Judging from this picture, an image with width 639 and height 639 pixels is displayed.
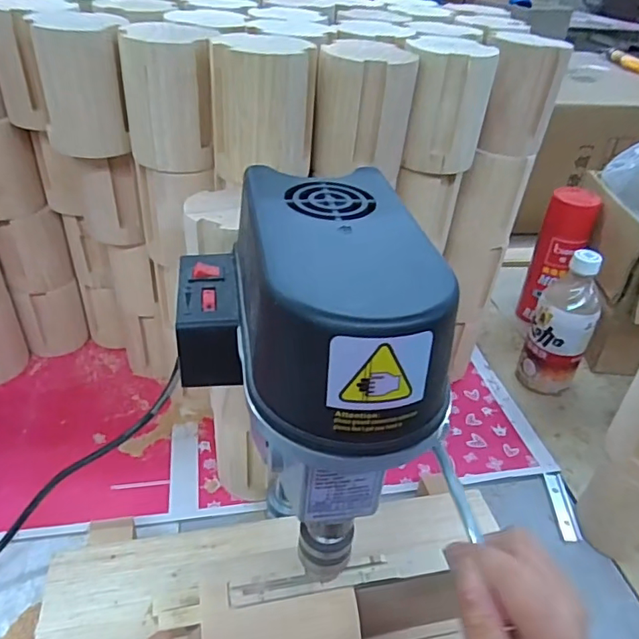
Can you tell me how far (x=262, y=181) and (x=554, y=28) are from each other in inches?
37.63

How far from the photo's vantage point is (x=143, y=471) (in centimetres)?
55.5

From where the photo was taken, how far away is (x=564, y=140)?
974 millimetres

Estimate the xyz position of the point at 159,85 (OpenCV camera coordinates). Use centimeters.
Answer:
(-12.2, -17.9, 40.8)

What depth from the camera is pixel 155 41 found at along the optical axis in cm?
39.5

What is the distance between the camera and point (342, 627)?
341mm

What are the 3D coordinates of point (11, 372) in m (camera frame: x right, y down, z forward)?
(-0.375, 0.065, 0.650)

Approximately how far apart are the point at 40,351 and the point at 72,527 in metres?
0.268

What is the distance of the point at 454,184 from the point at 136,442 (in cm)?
42.7

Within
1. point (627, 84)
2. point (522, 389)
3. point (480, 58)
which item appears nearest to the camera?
point (480, 58)

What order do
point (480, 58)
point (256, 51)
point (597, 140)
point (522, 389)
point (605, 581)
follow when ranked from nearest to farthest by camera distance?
point (256, 51), point (480, 58), point (605, 581), point (522, 389), point (597, 140)

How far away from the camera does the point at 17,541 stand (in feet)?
1.550

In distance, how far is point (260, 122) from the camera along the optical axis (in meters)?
0.398

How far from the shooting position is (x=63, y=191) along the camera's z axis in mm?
556

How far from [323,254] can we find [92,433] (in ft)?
1.539

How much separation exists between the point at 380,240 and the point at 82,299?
54.4 centimetres

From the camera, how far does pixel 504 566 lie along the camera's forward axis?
0.258 meters

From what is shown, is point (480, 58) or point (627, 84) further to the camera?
point (627, 84)

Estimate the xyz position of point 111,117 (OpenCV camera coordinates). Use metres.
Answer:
(-0.174, -0.169, 0.447)

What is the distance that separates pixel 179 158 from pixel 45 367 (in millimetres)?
371

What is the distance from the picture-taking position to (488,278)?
24.05 inches

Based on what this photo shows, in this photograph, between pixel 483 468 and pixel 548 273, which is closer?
pixel 483 468
